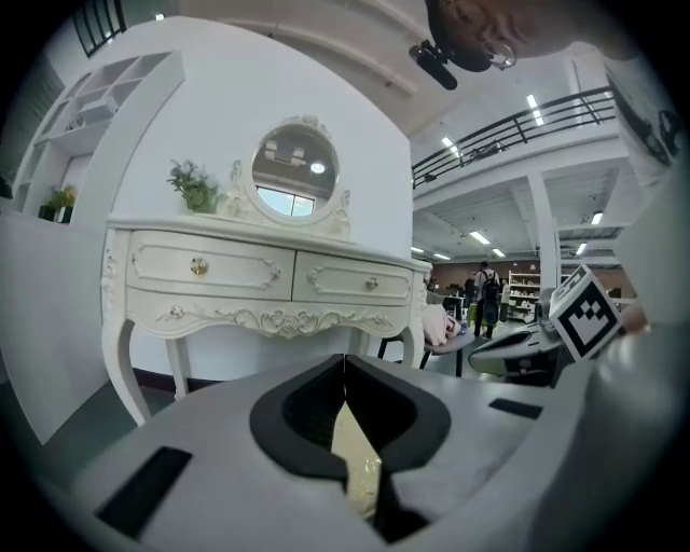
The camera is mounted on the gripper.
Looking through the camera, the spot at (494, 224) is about 138 inches away.
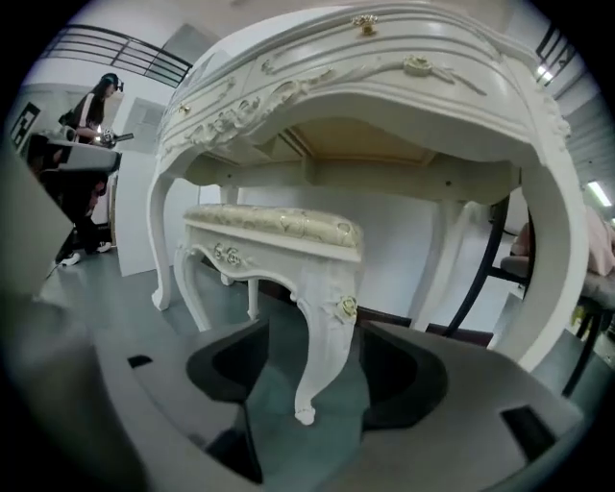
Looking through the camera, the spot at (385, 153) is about 12 inches away.
